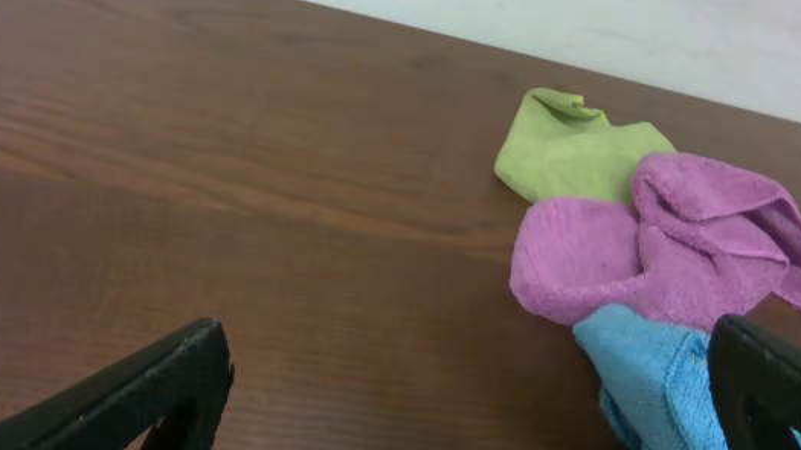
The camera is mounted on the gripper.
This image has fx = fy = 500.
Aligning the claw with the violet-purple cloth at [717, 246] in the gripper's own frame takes 171 millimeters to the right and 111 millimeters down.
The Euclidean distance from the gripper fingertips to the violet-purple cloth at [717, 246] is 293 millimeters.
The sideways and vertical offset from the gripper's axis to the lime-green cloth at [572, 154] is 88 millimeters to the right and 82 millimeters down.
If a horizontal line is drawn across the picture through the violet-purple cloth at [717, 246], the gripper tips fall below it.
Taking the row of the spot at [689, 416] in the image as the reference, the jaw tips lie above it.
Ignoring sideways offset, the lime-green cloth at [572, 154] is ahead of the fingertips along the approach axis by 299 millimeters.
